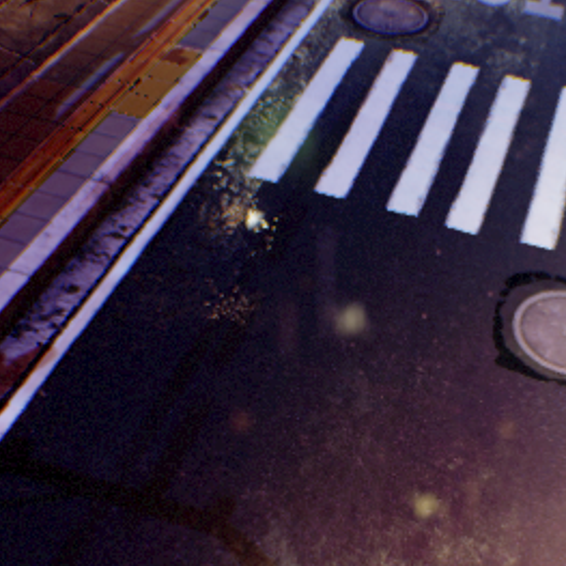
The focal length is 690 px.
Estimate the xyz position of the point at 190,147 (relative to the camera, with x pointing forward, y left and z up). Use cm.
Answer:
(833, 93, 139)

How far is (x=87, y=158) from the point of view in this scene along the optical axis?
25.8ft

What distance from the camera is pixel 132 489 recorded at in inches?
205

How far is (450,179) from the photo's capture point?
782cm

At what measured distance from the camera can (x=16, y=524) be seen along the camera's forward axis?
200 inches

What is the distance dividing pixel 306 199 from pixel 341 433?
2998mm

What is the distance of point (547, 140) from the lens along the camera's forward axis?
27.3ft

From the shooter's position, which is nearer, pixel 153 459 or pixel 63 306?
pixel 153 459

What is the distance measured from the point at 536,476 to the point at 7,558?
3.94 metres

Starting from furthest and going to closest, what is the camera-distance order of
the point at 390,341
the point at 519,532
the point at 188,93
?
1. the point at 188,93
2. the point at 390,341
3. the point at 519,532

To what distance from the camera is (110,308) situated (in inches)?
260

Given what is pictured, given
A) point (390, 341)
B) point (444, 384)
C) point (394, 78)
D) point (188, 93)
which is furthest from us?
point (394, 78)

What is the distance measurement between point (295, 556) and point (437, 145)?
5.30m

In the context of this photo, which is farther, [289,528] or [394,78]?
[394,78]

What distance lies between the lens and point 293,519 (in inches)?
194

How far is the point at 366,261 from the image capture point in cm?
692

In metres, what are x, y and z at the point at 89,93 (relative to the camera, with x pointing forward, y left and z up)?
(8.74, 2.05, 1.97)

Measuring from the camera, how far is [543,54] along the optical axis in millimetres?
9734

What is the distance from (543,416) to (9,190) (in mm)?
5505

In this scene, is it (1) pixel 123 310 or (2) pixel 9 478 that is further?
(1) pixel 123 310

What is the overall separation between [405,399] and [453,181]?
121 inches

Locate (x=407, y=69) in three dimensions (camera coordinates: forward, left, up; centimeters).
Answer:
(948, -169, 264)

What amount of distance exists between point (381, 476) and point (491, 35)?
7284 millimetres
